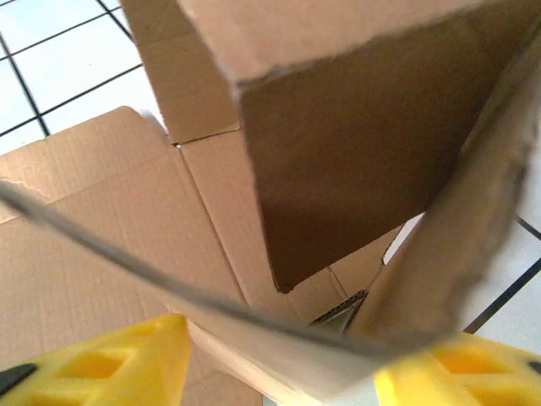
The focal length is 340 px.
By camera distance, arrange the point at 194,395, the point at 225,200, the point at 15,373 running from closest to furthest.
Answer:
the point at 15,373
the point at 194,395
the point at 225,200

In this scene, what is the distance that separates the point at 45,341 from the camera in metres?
0.175

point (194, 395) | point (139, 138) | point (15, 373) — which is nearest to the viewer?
point (15, 373)

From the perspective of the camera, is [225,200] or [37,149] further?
[37,149]

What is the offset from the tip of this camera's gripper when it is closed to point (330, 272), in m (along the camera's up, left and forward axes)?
(-0.001, -0.031, 0.087)

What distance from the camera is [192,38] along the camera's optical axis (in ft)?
0.569

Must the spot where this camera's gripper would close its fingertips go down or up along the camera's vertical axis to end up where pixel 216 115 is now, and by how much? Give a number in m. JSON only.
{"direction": "up", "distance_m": 0.095}

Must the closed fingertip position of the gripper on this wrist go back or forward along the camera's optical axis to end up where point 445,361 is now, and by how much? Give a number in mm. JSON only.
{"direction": "back", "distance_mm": 25}

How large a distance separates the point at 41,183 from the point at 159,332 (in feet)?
0.678

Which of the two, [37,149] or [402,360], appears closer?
[402,360]

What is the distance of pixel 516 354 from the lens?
0.064 meters

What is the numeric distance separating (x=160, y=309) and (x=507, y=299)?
0.178 m

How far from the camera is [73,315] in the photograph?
180 millimetres

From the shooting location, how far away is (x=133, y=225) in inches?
8.09

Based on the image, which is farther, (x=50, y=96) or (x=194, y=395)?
(x=50, y=96)

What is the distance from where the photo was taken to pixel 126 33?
308mm

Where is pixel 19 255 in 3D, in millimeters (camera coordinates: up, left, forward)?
(-30, 154, 202)

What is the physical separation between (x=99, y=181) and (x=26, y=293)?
8.0 cm

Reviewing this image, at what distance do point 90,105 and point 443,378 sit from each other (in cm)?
29.2

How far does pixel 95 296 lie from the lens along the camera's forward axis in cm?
18.5

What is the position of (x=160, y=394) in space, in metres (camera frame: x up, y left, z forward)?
(-0.041, 0.024, 0.072)

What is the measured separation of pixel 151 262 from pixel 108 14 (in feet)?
0.904

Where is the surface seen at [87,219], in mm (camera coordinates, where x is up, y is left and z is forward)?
(-8, 116, 211)

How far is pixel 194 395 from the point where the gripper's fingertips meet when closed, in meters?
0.092

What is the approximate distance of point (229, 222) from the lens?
201 millimetres

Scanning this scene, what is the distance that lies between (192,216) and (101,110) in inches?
5.08

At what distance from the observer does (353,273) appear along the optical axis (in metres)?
0.178
